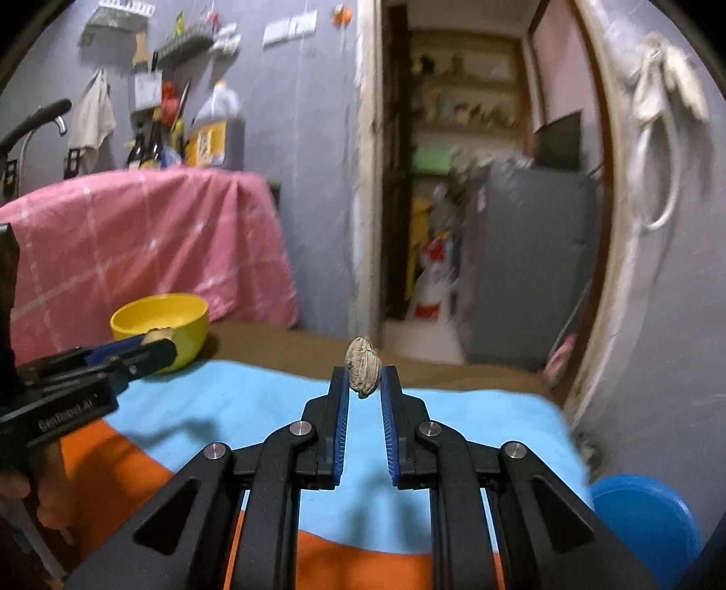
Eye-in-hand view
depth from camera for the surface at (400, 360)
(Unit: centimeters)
29.5 centimeters
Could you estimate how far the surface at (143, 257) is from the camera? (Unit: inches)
12.5 inches
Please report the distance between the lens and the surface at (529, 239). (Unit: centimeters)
86.8 centimeters
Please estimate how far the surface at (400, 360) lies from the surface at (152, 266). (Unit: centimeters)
38.3 centimeters
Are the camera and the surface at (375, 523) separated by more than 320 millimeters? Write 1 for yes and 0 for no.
0
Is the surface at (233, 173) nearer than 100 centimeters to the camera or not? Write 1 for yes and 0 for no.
1
